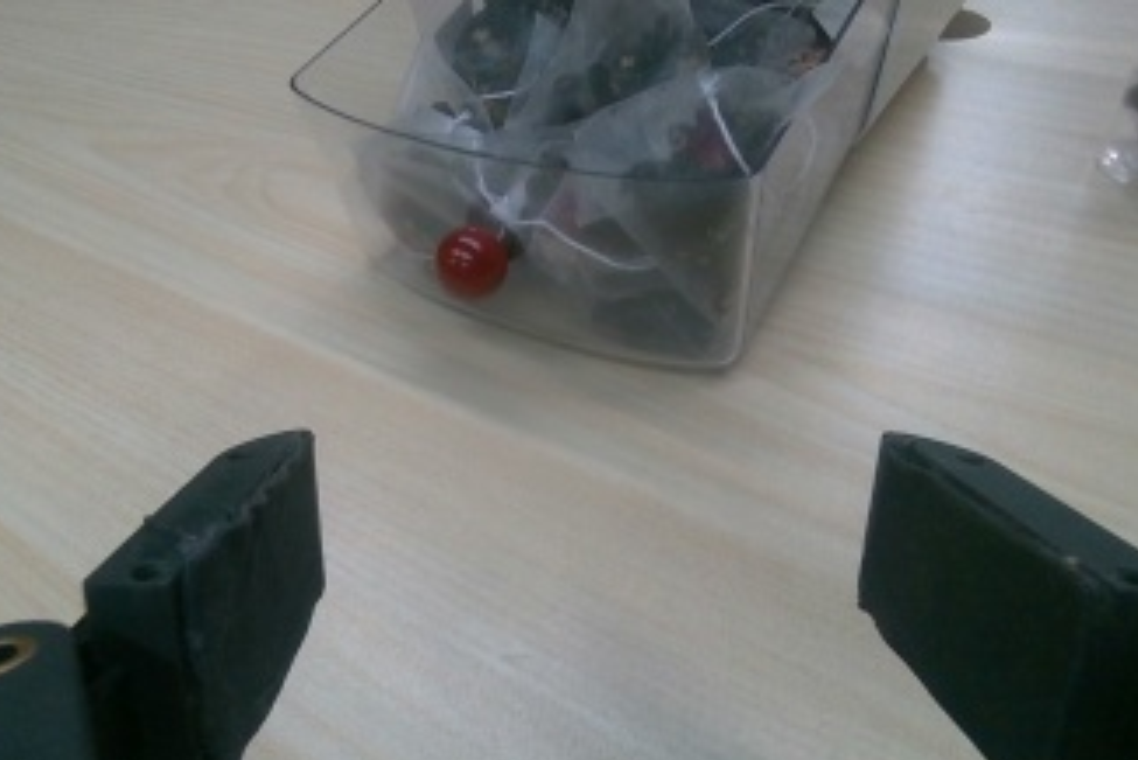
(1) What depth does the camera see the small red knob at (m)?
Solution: 0.175
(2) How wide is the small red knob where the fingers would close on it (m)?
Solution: 0.017
